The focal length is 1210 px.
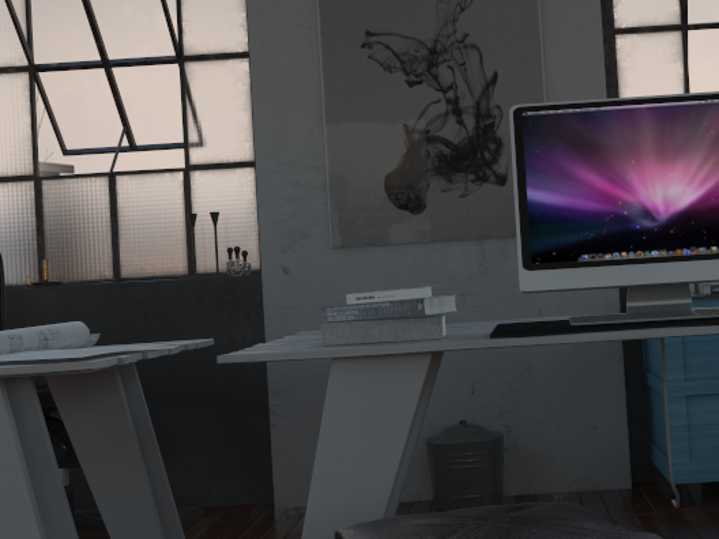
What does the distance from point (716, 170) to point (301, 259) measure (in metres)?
2.08

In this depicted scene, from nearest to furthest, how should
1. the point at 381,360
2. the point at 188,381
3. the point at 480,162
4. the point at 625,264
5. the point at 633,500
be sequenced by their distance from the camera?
the point at 381,360 → the point at 625,264 → the point at 633,500 → the point at 480,162 → the point at 188,381

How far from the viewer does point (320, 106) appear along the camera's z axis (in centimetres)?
465

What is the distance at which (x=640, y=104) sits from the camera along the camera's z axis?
296cm

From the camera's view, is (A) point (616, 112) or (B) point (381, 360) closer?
(B) point (381, 360)

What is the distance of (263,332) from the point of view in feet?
15.9

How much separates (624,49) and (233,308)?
1.89m

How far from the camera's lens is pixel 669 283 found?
9.45 feet

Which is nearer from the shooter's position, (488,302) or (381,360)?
(381,360)

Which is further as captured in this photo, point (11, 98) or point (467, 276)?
point (11, 98)

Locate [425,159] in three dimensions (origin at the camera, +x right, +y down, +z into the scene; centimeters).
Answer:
(25, -42, 458)

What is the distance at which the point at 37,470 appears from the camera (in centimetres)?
286

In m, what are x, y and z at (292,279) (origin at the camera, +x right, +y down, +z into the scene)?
(-0.25, 0.04, 4.65)

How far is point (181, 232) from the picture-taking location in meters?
5.03

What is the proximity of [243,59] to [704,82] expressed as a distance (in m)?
1.91

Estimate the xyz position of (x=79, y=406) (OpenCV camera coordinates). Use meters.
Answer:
(-0.78, 0.38, 3.48)

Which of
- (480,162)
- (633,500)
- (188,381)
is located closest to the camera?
(633,500)

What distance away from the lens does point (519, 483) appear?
455 cm

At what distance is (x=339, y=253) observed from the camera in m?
4.64

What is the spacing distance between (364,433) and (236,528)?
6.10 feet

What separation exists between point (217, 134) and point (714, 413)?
7.51 feet

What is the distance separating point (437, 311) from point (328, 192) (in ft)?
6.45

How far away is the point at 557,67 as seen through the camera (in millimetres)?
4545
